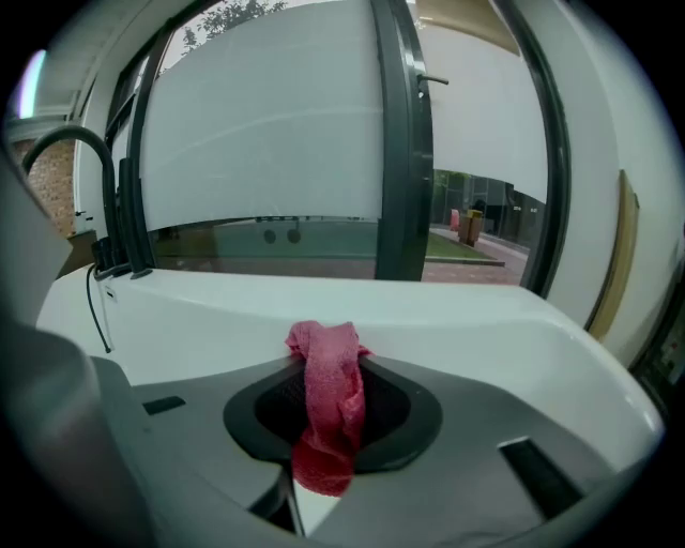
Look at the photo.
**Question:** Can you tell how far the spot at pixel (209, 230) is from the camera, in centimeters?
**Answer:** Around 62.6 centimeters.

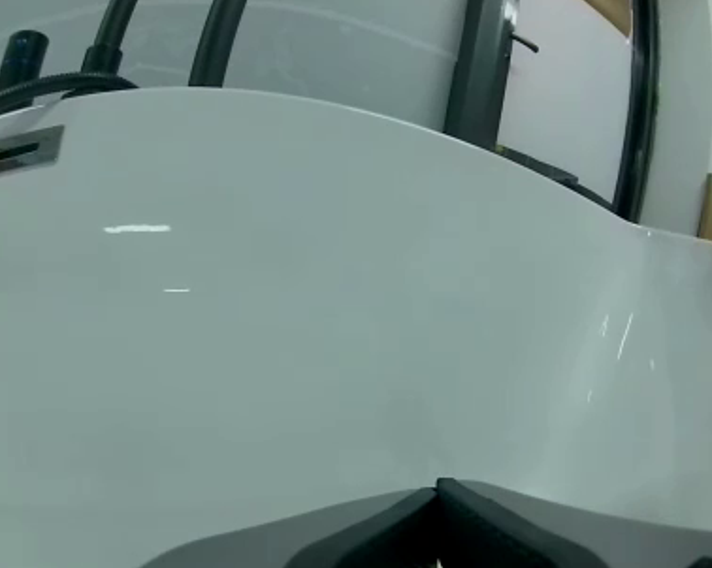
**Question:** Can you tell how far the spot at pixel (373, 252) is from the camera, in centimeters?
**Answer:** Around 21.6 centimeters.

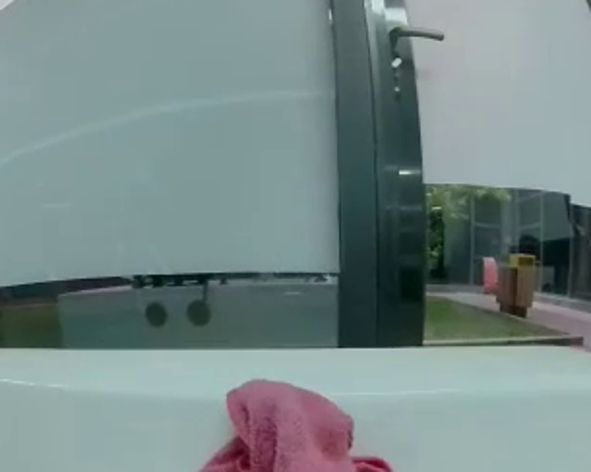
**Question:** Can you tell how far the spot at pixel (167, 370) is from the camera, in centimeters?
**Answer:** Around 12.3 centimeters.

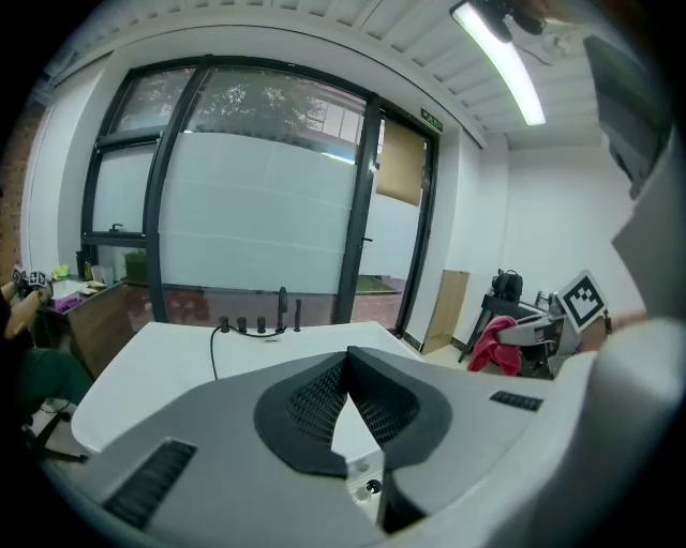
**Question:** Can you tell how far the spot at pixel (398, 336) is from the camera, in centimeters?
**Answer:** Around 185.3 centimeters.

